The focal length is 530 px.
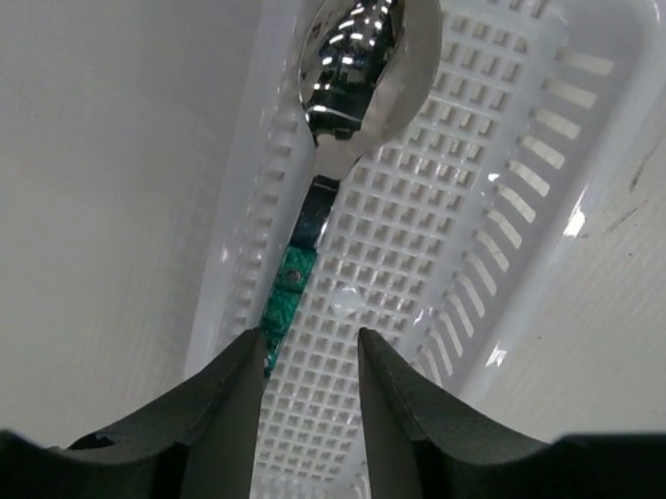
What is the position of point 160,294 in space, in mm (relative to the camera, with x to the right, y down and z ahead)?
(-74, 19, 223)

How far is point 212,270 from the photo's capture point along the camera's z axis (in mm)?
216

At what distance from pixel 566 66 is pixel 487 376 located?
0.132m

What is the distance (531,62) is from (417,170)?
5.1 cm

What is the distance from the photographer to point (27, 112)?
192 millimetres

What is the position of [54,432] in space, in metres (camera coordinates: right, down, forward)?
(-0.147, 0.097, 0.265)

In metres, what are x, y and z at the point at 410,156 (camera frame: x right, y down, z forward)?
(0.028, -0.034, 0.196)

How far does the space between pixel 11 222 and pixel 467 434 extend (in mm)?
209

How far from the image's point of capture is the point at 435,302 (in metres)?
0.221

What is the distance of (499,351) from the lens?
0.752ft

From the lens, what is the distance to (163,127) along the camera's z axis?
0.193m

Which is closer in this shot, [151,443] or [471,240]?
[151,443]

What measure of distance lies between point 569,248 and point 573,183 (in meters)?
0.027

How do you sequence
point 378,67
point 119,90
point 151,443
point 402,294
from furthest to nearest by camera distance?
1. point 402,294
2. point 119,90
3. point 378,67
4. point 151,443

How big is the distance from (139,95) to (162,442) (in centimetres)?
15.1

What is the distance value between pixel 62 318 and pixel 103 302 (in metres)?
0.024

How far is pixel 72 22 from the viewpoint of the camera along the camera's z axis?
17.9 centimetres

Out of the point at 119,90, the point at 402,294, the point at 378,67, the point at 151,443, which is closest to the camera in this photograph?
the point at 151,443

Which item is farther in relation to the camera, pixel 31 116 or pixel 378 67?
pixel 31 116

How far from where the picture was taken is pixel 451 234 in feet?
0.679

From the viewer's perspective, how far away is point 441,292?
219mm

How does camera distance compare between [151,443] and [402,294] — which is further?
[402,294]

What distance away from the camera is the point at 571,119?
0.188 meters
